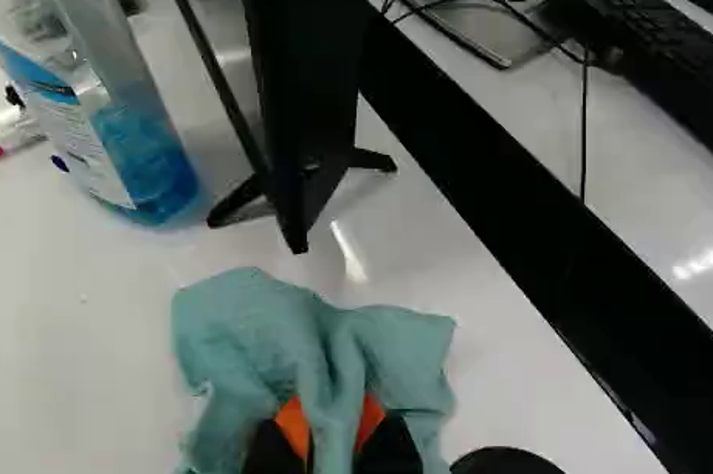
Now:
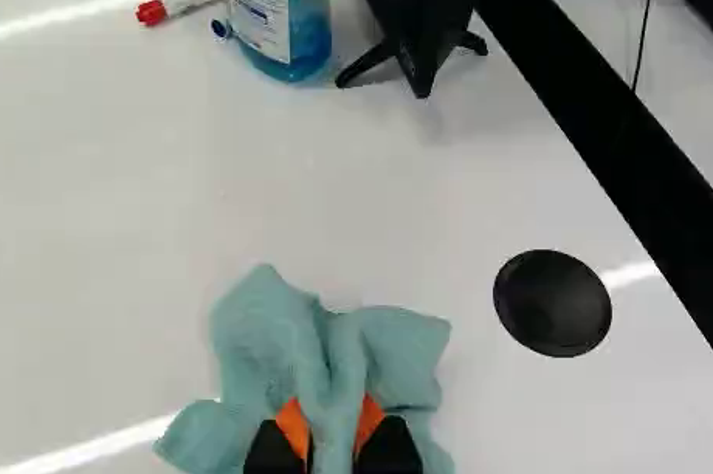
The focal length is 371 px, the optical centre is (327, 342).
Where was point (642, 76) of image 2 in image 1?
[591, 181]
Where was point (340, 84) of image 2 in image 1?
[212, 222]
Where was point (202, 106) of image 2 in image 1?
[28, 266]
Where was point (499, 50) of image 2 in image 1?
[411, 163]
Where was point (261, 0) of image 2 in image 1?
[73, 144]
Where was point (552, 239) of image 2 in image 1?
[504, 428]
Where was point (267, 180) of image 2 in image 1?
[101, 370]
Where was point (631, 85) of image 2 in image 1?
[579, 195]
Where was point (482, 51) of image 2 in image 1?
[389, 168]
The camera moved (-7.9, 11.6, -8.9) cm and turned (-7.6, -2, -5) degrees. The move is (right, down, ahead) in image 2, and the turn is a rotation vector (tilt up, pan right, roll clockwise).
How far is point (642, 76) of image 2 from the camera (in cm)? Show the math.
Same point in image 1: (591, 181)
Lens distortion: too large to triangulate
Depth ≈ 35.1 cm
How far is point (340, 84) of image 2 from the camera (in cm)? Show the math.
Same point in image 1: (212, 222)
Lens distortion: small
With the camera's turn undone = (212, 222) rotated by (7.6, 2, 5) degrees = (234, 157)
Parallax in x = 234 - 340 = -106 px
Pixels from centre = 234 - 327 = -93 px
Depth = (focal length * move right - pixels from centre * move ahead) / parallax = (371 * (-7.9) - (-93) * (-8.9)) / (-106) = (-2930.9 - 827.7) / (-106) = -3758.6 / (-106) = 35.5 cm
